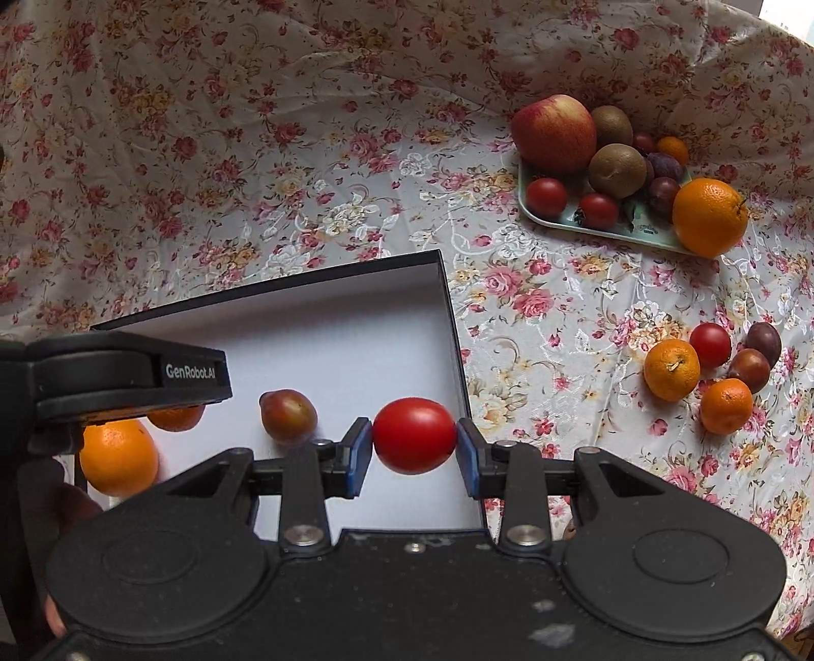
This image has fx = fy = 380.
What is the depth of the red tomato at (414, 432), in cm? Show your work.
Real span ~ 2.7 cm
Edges: (409, 397), (420, 474)
Apparent span = sqrt((420 - 409)**2 + (474 - 397)**2) = 78 px
Depth = focal length * real span / apparent span = 380 * 2.7 / 78 = 13.2 cm
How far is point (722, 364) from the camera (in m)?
0.21
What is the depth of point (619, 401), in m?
0.23
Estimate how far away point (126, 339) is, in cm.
7.4
